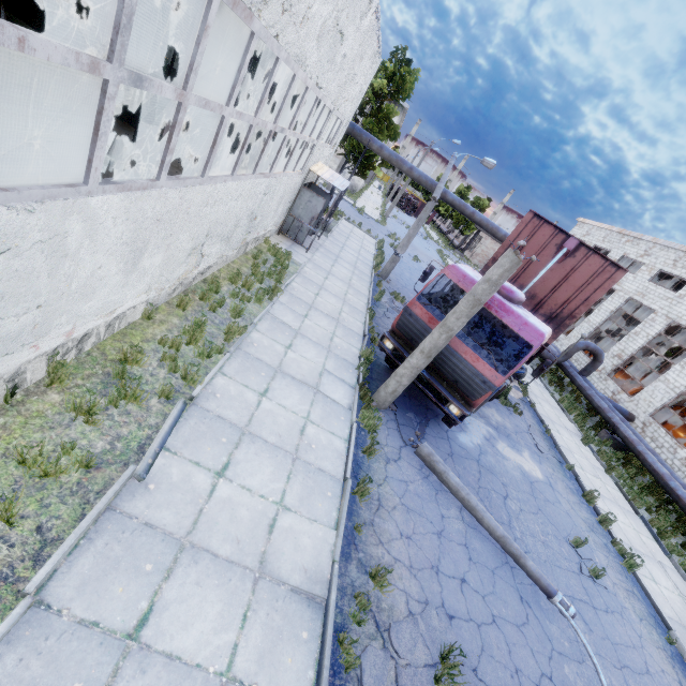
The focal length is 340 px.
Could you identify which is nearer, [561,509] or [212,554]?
[212,554]

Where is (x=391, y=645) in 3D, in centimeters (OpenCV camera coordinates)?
(64, 397, 450)

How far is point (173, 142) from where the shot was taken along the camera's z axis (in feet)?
15.2

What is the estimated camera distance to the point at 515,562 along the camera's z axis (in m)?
7.00

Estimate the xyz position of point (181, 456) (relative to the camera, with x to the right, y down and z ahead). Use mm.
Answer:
(-2344, 1643, 4984)

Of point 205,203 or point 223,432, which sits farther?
point 205,203

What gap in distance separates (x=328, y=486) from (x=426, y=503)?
2.32 m

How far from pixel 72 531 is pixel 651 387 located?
92.4 feet

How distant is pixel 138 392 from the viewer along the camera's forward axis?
5.39 meters

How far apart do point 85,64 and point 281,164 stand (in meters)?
16.2

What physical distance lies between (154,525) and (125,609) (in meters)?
0.84

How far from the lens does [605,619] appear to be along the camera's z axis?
23.8ft

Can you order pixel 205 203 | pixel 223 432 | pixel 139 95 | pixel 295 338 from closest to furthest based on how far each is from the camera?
pixel 223 432, pixel 205 203, pixel 295 338, pixel 139 95

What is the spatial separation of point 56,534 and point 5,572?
1.45ft

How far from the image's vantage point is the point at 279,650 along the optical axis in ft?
12.7

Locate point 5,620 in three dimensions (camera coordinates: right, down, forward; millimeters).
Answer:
(-2854, 2346, 2904)

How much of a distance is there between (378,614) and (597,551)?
310 inches

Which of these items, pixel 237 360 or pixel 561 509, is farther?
pixel 561 509

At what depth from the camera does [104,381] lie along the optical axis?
5230mm

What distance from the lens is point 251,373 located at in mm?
7148

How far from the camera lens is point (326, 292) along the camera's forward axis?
12.8 m

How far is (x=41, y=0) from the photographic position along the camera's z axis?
10055 millimetres

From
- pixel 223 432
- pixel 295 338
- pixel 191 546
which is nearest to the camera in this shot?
pixel 191 546
